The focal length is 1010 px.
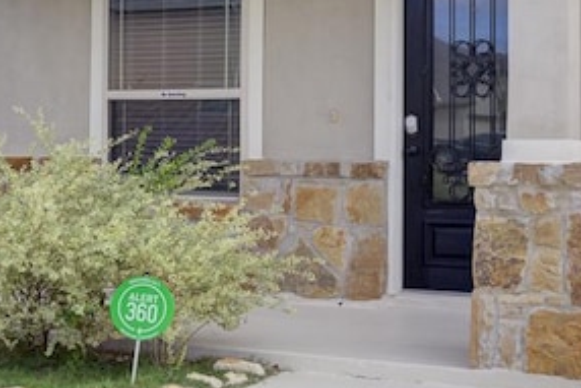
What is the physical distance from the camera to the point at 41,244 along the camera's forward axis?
442 cm

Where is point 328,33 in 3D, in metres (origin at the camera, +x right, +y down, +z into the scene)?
(0.24, -1.02, 6.37)

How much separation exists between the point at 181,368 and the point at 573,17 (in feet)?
7.76

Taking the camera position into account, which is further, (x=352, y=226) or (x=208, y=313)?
(x=352, y=226)

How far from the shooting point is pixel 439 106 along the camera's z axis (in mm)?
6131

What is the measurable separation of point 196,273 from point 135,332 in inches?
15.5

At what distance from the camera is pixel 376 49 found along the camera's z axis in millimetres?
6173

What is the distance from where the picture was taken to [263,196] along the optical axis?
21.3 ft

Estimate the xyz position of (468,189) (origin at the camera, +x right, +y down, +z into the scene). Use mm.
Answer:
(1077, -26, 6096)

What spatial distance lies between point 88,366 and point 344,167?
7.35ft

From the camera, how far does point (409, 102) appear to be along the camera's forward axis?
6180 millimetres

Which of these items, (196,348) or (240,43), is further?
(240,43)

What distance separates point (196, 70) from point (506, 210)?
3.10 metres

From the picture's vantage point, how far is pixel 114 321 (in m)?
4.29

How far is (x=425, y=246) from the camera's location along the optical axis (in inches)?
245

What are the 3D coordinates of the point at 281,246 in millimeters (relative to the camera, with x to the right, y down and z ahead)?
(-56, 332, 6439)

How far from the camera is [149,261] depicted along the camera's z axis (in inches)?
174

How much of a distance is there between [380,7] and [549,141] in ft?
6.77

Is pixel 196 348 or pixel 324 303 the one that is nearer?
pixel 196 348

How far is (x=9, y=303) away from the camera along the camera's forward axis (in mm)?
4553

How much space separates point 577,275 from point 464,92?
6.73 feet
